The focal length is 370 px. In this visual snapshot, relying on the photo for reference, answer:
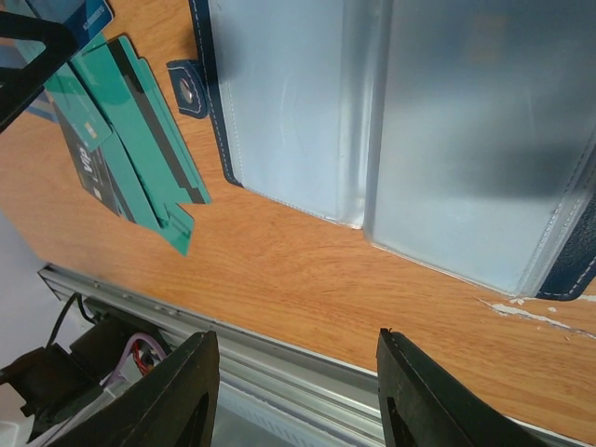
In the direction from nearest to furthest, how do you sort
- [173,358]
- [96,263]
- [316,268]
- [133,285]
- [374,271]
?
[173,358]
[374,271]
[316,268]
[133,285]
[96,263]

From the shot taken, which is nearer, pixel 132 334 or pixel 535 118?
pixel 535 118

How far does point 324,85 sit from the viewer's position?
0.394 feet

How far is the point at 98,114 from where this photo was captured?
0.231 m

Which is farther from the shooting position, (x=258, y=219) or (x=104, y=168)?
(x=104, y=168)

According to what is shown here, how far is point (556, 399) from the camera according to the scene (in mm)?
155

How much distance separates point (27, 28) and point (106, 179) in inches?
4.79

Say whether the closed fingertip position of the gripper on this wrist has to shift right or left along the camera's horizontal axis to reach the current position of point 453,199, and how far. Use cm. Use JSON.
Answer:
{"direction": "right", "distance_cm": 4.9}

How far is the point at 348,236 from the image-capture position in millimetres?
170

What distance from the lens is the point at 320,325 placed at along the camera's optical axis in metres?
0.229

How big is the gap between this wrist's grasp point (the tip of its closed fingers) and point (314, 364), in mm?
203

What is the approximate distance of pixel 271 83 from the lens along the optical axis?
0.436 ft

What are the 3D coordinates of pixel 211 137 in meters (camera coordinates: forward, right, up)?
(0.185, -0.042, 0.042)

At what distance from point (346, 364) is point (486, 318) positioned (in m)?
0.116

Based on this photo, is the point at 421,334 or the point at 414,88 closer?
the point at 414,88

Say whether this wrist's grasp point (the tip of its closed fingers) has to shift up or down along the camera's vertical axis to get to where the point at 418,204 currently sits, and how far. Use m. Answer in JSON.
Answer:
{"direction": "up", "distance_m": 0.039}

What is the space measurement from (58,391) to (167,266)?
23.3cm

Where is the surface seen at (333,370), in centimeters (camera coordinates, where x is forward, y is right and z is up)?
(27.5, 2.9, -11.2)

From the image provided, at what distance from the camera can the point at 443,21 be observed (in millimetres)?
89

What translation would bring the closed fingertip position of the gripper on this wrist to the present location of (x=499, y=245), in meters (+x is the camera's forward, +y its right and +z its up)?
(0.019, 0.064, 0.026)

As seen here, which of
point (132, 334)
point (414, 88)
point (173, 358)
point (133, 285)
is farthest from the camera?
point (132, 334)

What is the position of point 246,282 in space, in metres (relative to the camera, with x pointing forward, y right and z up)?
(0.252, -0.034, -0.042)

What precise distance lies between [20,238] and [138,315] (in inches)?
15.89

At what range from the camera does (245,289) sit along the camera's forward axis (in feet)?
0.844

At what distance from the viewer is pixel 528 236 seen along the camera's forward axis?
0.108 metres

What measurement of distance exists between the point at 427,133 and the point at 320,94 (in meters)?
0.038

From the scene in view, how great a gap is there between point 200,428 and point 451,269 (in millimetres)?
95
